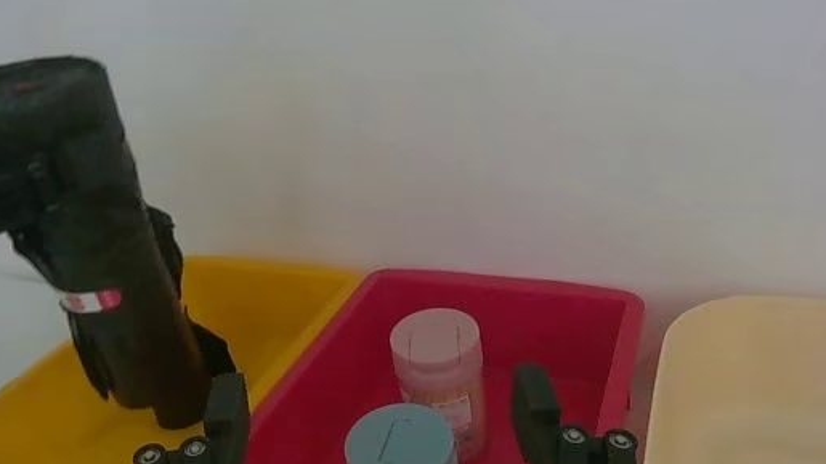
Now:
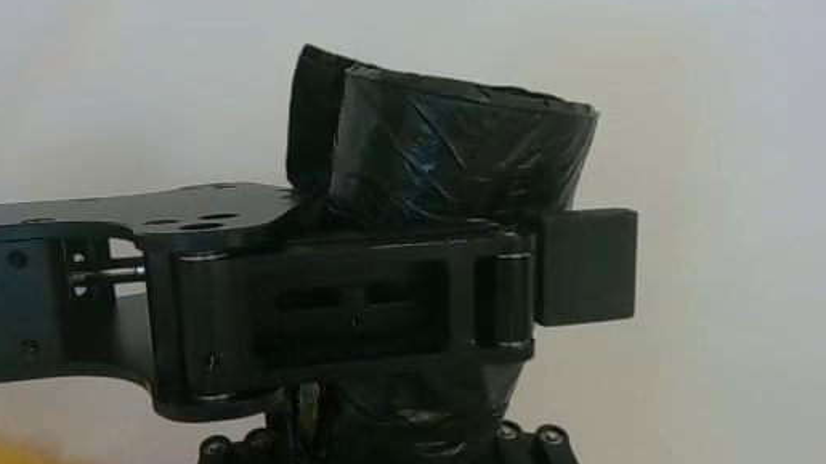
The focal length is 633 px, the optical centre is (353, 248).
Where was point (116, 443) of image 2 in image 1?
[369, 242]
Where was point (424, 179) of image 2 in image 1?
moved
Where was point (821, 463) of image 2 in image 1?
out of view
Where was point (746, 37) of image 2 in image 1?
out of view
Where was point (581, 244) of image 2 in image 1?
moved
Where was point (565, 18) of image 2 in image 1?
out of view
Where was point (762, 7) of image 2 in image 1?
out of view
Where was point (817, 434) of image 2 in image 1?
out of view
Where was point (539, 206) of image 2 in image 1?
on the gripper
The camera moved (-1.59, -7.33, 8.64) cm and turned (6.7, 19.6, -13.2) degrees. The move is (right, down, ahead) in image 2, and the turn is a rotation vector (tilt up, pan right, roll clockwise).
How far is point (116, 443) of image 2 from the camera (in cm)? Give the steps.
In image 1: (369, 242)
Lens distortion: small
Without the rotation = (369, 242) rotated by (-6.7, -19.6, 13.2) degrees = (139, 296)
Shift in y = 296 - 443 = -147 px
Pixels from centre = 296 - 248 = 48 px
Depth = (focal length * move down - pixels from centre * move ahead) / shift = (633 * (-7.33) - 48 * 8.64) / (-147) = (-4639.89 - 414.72) / (-147) = -5054.61 / (-147) = 34.4 cm
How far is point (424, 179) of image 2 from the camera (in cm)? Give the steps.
In image 1: it moved, so can't triangulate
Depth: about 10.0 cm
